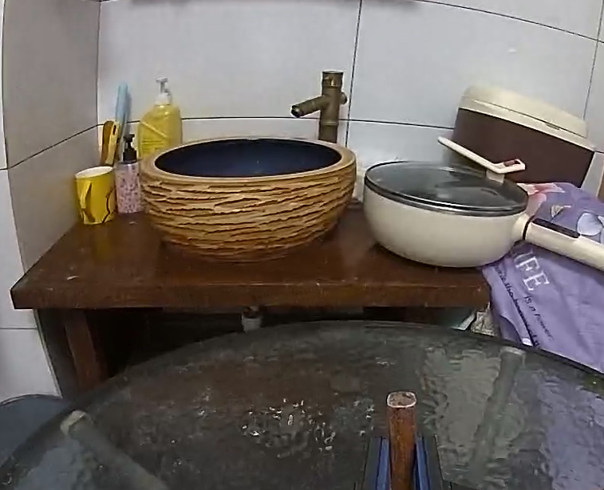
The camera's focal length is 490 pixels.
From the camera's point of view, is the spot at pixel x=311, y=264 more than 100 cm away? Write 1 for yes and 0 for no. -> 0
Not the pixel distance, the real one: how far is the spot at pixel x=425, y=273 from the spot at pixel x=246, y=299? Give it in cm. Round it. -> roughly 28 cm
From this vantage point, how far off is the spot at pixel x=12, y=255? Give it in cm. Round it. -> roughly 76 cm
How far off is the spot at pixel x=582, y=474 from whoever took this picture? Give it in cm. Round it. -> roughly 36 cm
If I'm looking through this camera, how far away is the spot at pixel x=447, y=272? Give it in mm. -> roughly 773 mm
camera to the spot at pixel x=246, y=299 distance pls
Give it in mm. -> roughly 728 mm
